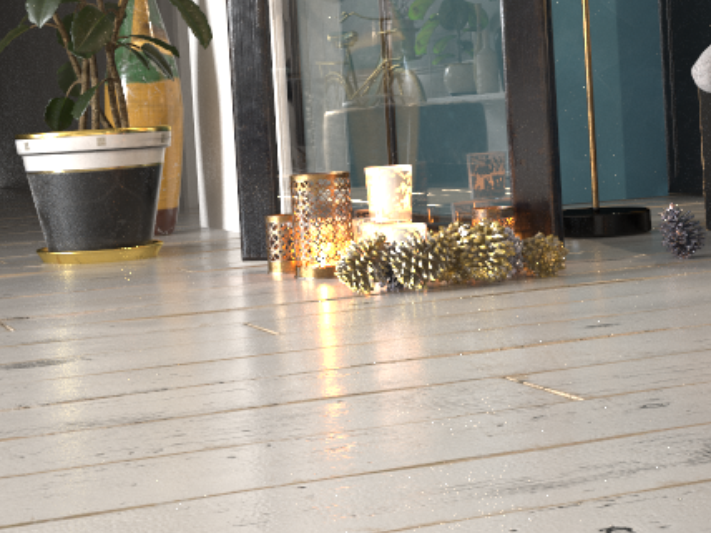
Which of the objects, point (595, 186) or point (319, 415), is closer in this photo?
point (319, 415)

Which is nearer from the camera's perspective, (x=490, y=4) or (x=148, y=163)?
(x=490, y=4)

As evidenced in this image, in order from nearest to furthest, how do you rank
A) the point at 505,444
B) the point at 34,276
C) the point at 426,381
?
the point at 505,444 → the point at 426,381 → the point at 34,276

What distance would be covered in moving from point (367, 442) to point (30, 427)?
0.35 m

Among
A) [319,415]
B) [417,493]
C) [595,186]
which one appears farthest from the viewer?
[595,186]

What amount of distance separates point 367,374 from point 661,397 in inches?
13.5

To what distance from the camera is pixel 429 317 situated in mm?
2037

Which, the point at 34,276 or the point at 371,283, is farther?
the point at 34,276

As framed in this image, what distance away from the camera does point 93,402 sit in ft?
5.03

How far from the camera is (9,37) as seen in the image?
3315 millimetres

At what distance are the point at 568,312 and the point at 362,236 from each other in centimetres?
62

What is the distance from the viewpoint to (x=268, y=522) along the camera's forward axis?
1.03 metres

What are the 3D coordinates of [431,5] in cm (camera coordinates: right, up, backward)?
(14, 49, -276)

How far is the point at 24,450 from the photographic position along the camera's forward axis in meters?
1.31

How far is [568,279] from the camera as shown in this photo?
2407mm

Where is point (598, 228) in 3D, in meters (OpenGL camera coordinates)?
(0.52, 0.08, -3.15)

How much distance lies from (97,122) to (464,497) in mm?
2369

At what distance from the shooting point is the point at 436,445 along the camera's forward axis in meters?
1.25

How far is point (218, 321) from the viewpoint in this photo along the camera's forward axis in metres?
2.15

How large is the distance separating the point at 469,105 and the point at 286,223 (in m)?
0.44

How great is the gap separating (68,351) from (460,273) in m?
0.74

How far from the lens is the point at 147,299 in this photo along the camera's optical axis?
2461 mm

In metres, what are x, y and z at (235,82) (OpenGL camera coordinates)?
(-0.24, 0.37, -2.91)
